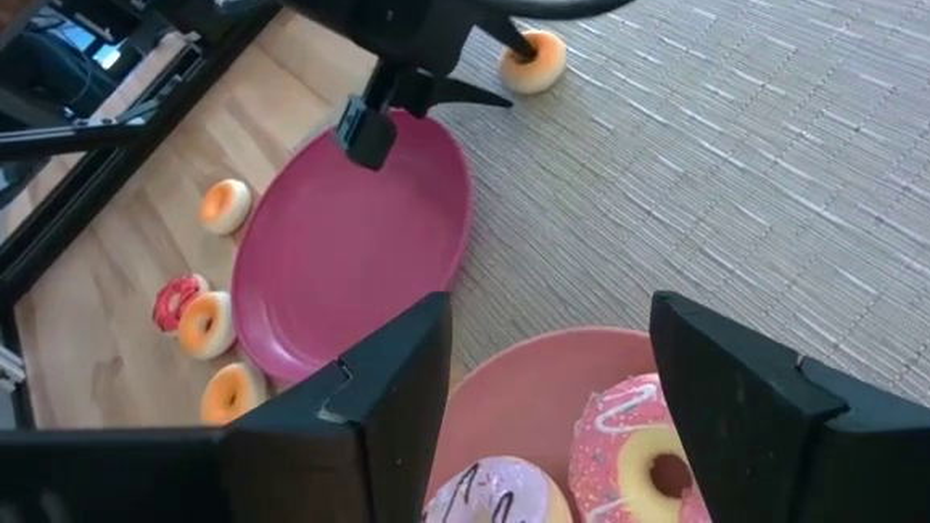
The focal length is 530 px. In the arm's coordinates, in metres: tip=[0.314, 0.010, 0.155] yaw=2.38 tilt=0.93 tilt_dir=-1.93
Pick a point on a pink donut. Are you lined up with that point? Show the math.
Pink donut: pixel (652, 459)
Where the gripper would land if lowered vertically: (703, 419)
Error right in the image ~ -0.018 m
Error up in the image ~ -0.019 m
Image right, in the arm's axes = (cos(yaw), sin(yaw)) = (cos(2.38), sin(2.38)) = (-0.724, 0.690)
Image up, in the arm's axes = (-sin(yaw), cos(yaw)) = (-0.690, -0.724)
Move = error right * image right + error up * image up = -0.018 * (-0.724, 0.690) + (-0.019) * (-0.690, -0.724) = (0.026, 0.001) m
Goal = tip + move = (0.314, 0.010) + (0.026, 0.001) = (0.340, 0.011) m
Length of the move = sqrt(0.026**2 + 0.001**2) = 0.026 m
Lined up (within 0.02 m)? 0.026 >= 0.02, so no
